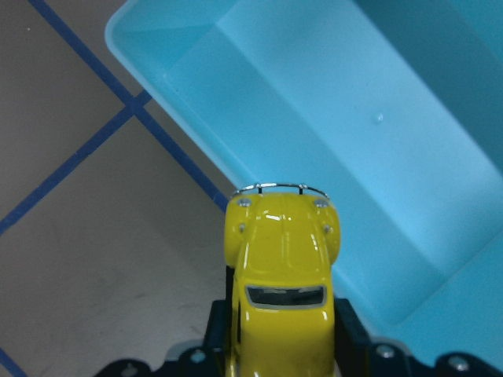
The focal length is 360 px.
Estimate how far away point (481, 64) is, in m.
0.305
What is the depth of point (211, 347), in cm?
11.6
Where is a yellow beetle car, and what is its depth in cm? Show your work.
Position in the image: (281, 241)
Opposite edges: (233, 280), (331, 280)
Span in the image = 331 - 233 = 98 px
Actual span ~ 3.7 cm
Depth = focal length * actual span / span in the image = 360 * 3.7 / 98 = 13.6 cm
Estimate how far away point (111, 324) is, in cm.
32.2
